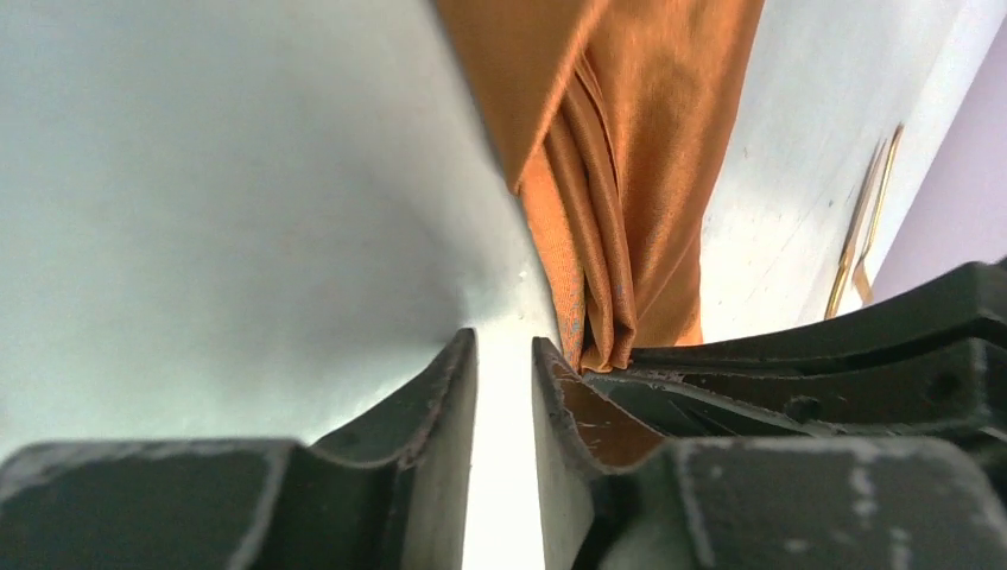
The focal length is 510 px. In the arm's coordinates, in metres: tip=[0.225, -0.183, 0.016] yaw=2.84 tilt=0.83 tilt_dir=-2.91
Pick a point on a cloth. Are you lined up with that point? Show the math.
Cloth: at (606, 77)
Going straight down, the gripper lands at: (475, 332)
Error right in the picture ≈ 0.046 m
Error up in the picture ≈ 0.070 m
Picture right, in the arm's axes = (cos(yaw), sin(yaw)) = (cos(2.84), sin(2.84)) = (-0.955, 0.297)
Picture up, in the arm's axes = (-sin(yaw), cos(yaw)) = (-0.297, -0.955)
Move = error right · picture right + error up · picture up = 0.046 · (-0.955, 0.297) + 0.070 · (-0.297, -0.955) = (-0.065, -0.053) m
New position = tip + move = (0.225, -0.183) + (-0.065, -0.053) = (0.160, -0.236) m
Length of the move = √((-0.065)² + (-0.053)²) = 0.084 m
Lined up (within 0.02 m)? 0.084 ≥ 0.02, so no
